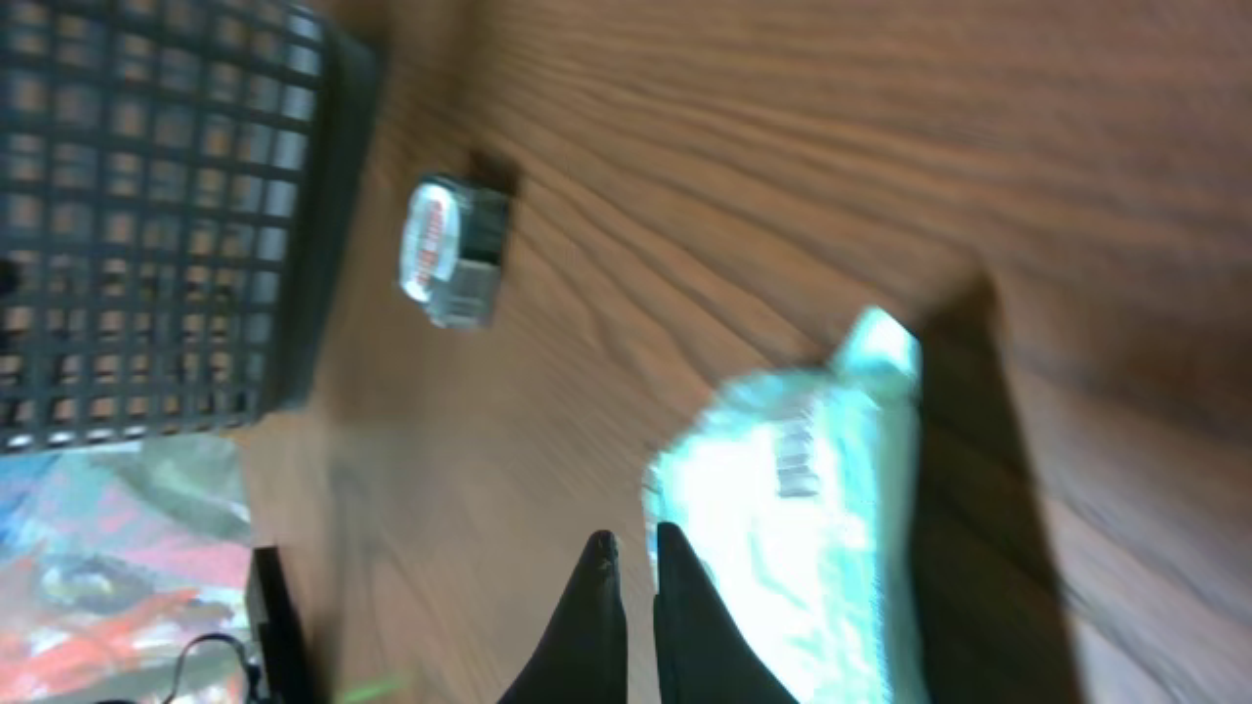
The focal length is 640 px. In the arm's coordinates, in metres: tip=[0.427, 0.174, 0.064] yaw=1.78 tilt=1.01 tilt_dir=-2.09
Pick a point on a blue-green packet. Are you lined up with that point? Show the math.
Blue-green packet: pixel (785, 480)
Going straight down, the gripper lands at: (804, 552)
Offset right in the image ≈ -0.004 m
Offset up in the image ≈ 0.014 m
Image right, in the arm's axes = (cos(yaw), sin(yaw)) = (cos(1.78), sin(1.78)) = (-0.208, 0.978)
Image up, in the arm's axes = (-sin(yaw), cos(yaw)) = (-0.978, -0.208)
Move = offset right × image right + offset up × image up = -0.004 × (-0.208, 0.978) + 0.014 × (-0.978, -0.208) = (-0.013, -0.007) m
Goal = tip + move = (0.427, 0.174) + (-0.013, -0.007) = (0.414, 0.167) m
Length of the move = √((-0.013)² + (-0.007)²) = 0.015 m
Lined up (within 0.02 m)? 0.015 < 0.02, so yes
